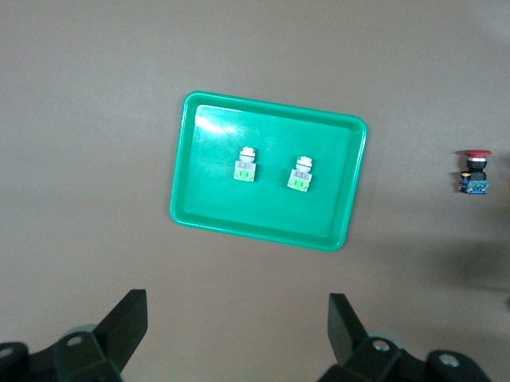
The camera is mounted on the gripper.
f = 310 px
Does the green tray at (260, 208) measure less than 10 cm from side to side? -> no
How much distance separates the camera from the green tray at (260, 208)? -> about 0.604 m
